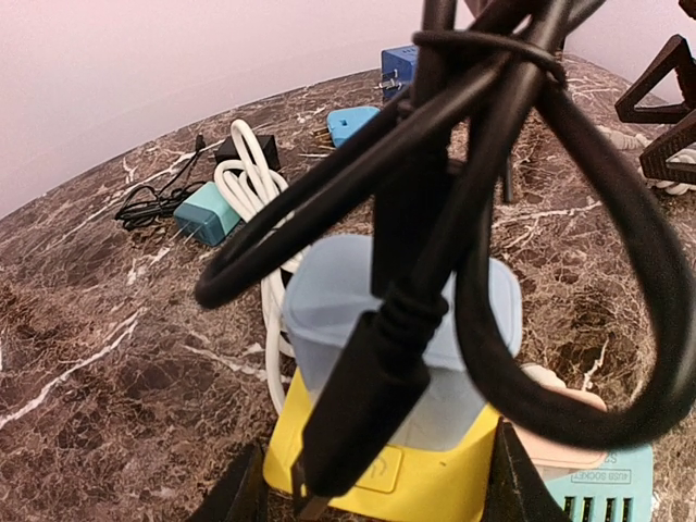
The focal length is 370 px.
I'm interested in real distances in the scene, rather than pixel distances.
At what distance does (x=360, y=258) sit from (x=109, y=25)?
466 mm

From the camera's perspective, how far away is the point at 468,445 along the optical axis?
8.2 cm

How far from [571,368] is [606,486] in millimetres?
87

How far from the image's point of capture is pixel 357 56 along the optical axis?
50.9cm

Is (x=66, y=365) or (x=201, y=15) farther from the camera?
(x=201, y=15)

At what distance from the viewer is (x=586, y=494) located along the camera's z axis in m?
0.107

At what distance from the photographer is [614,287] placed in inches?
8.46

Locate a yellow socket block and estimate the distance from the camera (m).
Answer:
(435, 477), 0.078 m

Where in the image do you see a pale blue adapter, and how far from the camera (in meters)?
(326, 314), 0.064 meters

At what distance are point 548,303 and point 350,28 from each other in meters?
0.467

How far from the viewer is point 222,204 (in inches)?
10.47

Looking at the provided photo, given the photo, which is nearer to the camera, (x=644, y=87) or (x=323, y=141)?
(x=644, y=87)

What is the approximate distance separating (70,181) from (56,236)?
11.8cm

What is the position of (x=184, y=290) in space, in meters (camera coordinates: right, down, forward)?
(-0.109, 0.020, 0.247)

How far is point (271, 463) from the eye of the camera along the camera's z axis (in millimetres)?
88

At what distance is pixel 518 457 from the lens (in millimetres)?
71

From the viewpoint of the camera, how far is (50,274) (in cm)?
27.4

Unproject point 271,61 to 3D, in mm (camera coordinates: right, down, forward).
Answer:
(-93, -276, 458)

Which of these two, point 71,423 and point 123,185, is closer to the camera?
point 71,423

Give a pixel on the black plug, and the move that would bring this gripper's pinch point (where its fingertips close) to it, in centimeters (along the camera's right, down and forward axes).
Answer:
(364,414), offset (0.1, -3.3, -4.3)
